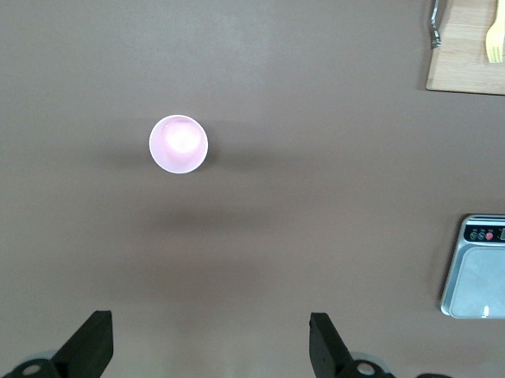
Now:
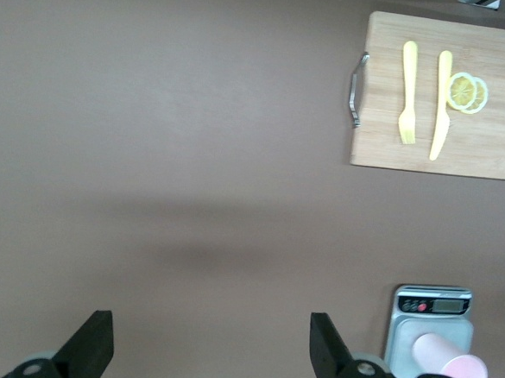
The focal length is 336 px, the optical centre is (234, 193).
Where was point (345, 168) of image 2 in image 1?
[419, 95]
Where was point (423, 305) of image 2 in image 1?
[490, 234]
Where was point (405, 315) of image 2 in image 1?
[471, 244]
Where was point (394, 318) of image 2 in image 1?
[460, 247]
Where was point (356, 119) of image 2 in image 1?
[437, 38]
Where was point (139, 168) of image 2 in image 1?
[206, 102]
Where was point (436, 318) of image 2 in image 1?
[503, 246]
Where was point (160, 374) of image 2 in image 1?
[231, 304]
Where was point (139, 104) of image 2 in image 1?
[204, 31]
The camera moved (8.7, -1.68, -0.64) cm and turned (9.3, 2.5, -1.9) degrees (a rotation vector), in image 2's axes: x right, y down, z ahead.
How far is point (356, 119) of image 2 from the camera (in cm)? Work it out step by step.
Match in image 1: (437, 38)
Lens distortion: small
With the camera's turn undone = (437, 38) rotated by (-9.3, -2.5, 1.9) degrees = (411, 109)
Shift in x = 411 - 356 = 55 px
Pixels from centre = 411 - 234 = 177 px
Depth = (focal length * move right - pixels from centre * move ahead) / shift = (336 * 8.7 - 177 * (-0.64)) / 55 = (2923.2 - (-113.28)) / 55 = 3036.48 / 55 = 55.2 cm
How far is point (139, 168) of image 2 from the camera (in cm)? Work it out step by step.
Match in image 1: (206, 102)
Lens distortion: small
With the camera's turn undone = (206, 102) rotated by (-9.3, -2.5, 1.9) degrees = (194, 157)
Shift in x = 194 - 139 = 55 px
Pixels from centre = 194 - 234 = -40 px
Depth = (focal length * move right - pixels from centre * move ahead) / shift = (336 * 8.7 - (-40) * (-0.64)) / 55 = (2923.2 - 25.6) / 55 = 2897.6 / 55 = 52.7 cm
